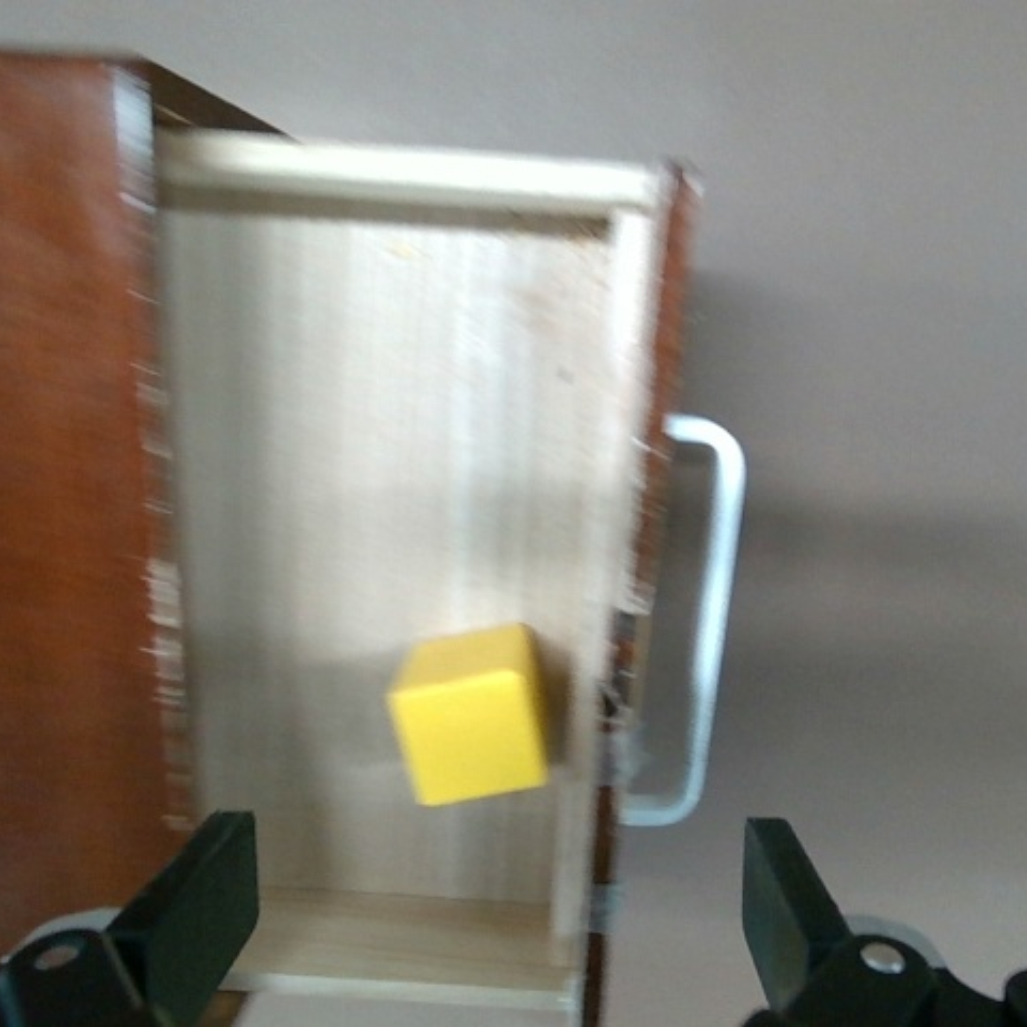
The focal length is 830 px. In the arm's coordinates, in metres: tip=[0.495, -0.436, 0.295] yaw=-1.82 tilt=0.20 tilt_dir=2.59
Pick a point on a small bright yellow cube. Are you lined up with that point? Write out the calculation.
Small bright yellow cube: at (476, 713)
Where the gripper would land: (556, 549)
Error right in the picture ≈ -0.027 m
Error up in the picture ≈ -0.047 m
Picture right, in the arm's axes = (cos(yaw), sin(yaw)) = (cos(-1.82), sin(-1.82)) = (-0.247, -0.969)
Picture up, in the arm's axes = (-sin(yaw), cos(yaw)) = (0.969, -0.247)
Move = error right * picture right + error up * picture up = -0.027 * (-0.247, -0.969) + (-0.047) * (0.969, -0.247) = (-0.039, 0.038) m
Target = tip + move = (0.495, -0.436) + (-0.039, 0.038) = (0.456, -0.398) m
Distance to move = sqrt((-0.039)^2 + 0.038^2) = 0.054 m
Lined up (within 0.02 m)? 0.054 >= 0.02, so no
